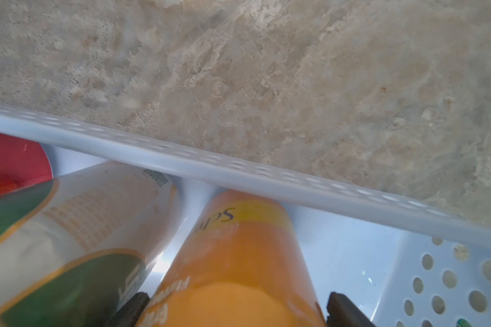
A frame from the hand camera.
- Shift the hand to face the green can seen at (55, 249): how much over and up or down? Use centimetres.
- Left by 5.5 centimeters, then up by 3.6 centimeters.
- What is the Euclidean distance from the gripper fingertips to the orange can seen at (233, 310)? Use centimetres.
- 3.8 centimeters.
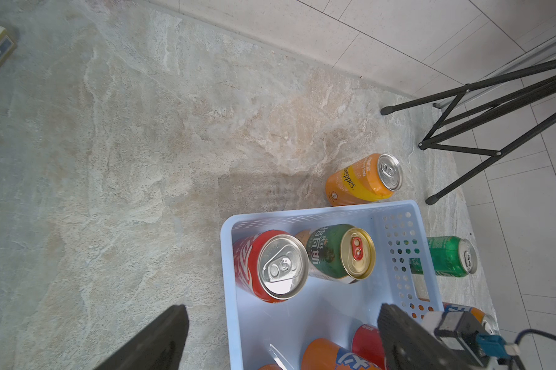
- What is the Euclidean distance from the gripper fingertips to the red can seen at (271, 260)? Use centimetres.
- 9.0 centimeters.
